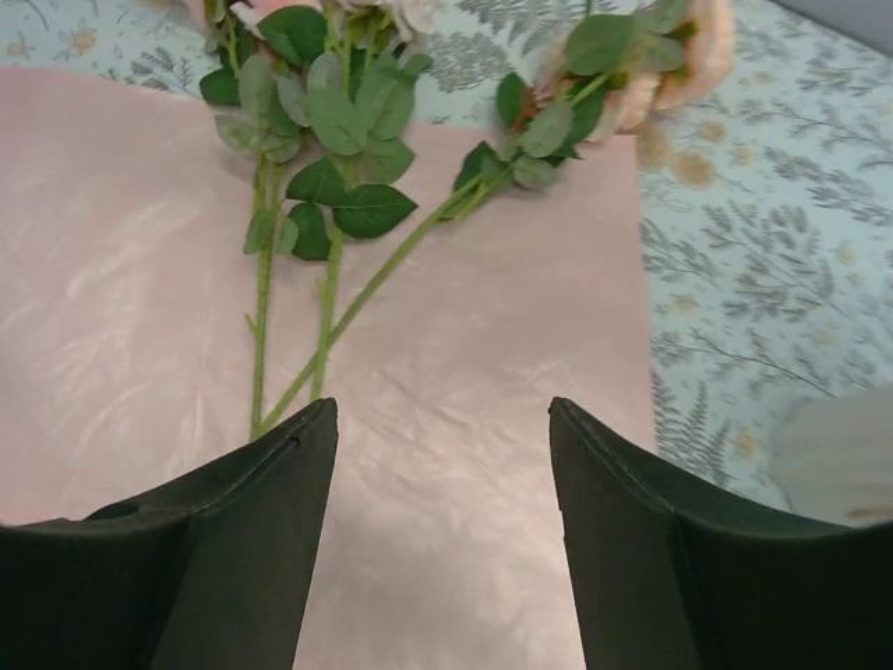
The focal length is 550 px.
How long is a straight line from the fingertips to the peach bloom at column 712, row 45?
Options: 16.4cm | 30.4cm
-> 30.4cm
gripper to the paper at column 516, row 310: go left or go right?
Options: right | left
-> right
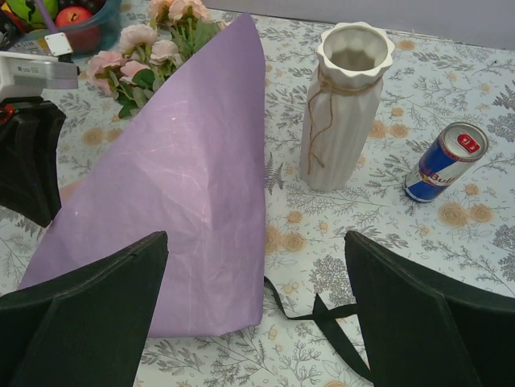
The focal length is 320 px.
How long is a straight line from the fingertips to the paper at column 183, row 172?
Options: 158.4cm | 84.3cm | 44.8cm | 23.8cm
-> 23.8cm
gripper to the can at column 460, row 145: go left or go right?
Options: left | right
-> right
